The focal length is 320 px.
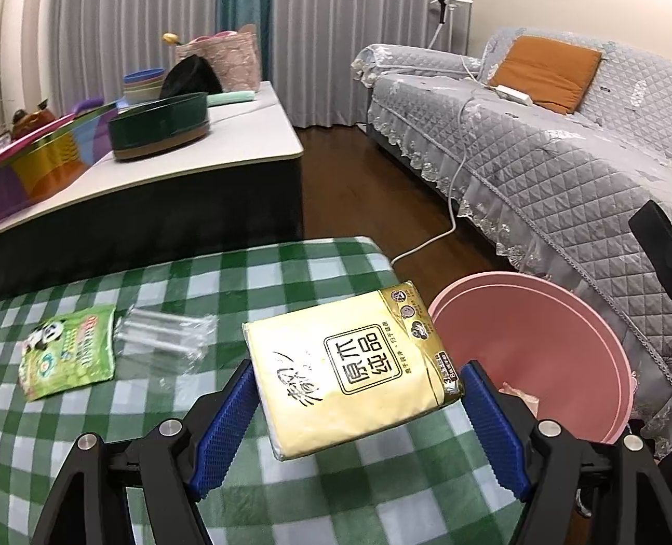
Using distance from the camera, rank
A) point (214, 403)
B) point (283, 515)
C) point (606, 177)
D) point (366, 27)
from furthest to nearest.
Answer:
point (366, 27) → point (606, 177) → point (283, 515) → point (214, 403)

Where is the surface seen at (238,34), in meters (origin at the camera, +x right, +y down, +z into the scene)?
(-0.259, -0.597, 0.613)

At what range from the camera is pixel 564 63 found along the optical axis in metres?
0.846

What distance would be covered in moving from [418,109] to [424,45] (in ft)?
4.116

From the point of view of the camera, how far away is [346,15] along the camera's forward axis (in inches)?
61.21

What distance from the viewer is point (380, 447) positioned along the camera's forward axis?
171 mm

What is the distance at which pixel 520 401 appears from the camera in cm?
7.9

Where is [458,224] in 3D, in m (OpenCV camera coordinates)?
(0.401, -0.160, 0.994)

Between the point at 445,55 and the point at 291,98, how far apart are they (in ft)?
3.317

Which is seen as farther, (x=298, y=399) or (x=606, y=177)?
(x=606, y=177)

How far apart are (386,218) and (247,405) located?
991 millimetres

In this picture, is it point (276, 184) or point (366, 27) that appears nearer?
point (276, 184)

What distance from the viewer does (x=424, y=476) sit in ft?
0.504

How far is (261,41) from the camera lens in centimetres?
154.3

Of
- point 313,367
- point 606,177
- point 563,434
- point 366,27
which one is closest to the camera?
point 563,434

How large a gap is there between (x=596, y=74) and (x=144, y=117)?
149.1 centimetres

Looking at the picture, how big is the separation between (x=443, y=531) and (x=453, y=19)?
2502mm

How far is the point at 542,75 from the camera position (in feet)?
3.082

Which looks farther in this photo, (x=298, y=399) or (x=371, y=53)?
(x=371, y=53)

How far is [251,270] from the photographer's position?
30.2 centimetres

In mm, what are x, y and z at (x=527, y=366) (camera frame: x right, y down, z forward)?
(273, 135, 384)

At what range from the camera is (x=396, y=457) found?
0.541ft

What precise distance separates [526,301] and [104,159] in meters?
0.608
